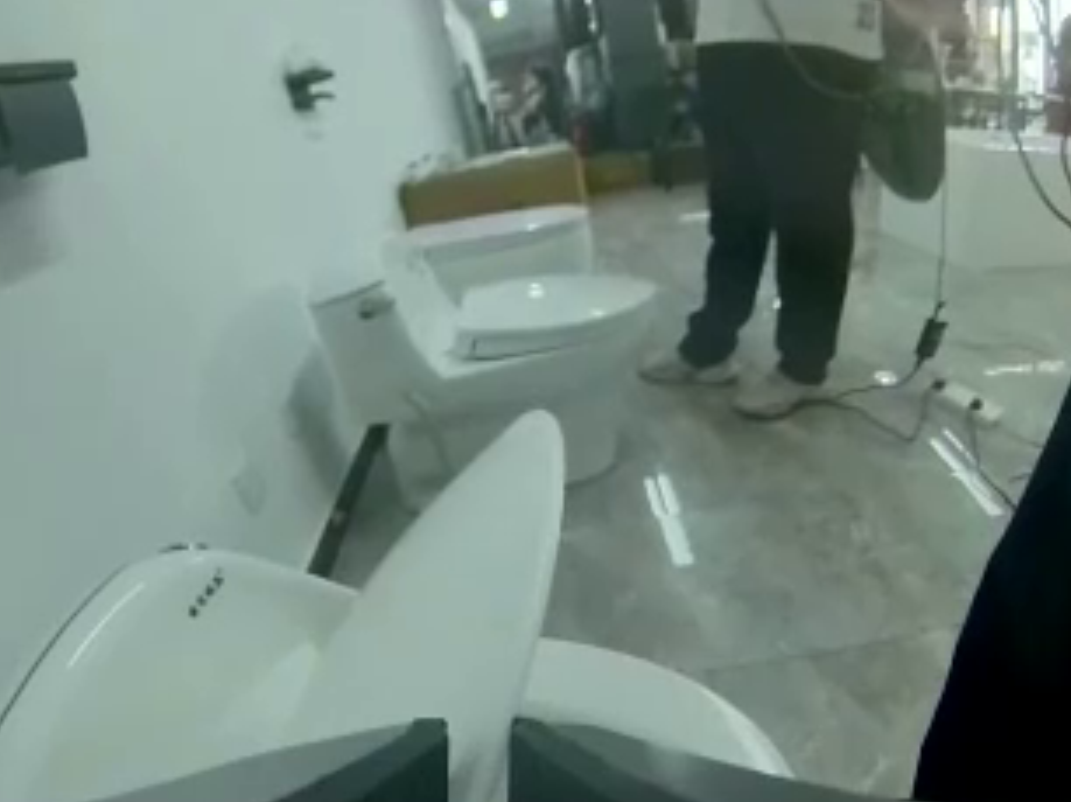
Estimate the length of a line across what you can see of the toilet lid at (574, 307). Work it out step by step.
True span ≈ 41.4 cm
Edge pixels: (460, 327), (653, 295)
Span in pixels = sqrt((653 - 460)^2 + (327 - 295)^2) = 196 px
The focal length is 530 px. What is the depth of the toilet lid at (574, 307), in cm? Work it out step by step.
Distance = focal length * true span / span in pixels = 530 * 41.4 / 196 = 111.9 cm
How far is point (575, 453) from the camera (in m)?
1.265
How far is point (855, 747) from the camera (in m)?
0.641
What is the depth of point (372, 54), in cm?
207.9
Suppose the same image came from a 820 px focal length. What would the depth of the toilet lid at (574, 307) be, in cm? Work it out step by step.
Distance = focal length * true span / span in pixels = 820 * 41.4 / 196 = 173.2 cm
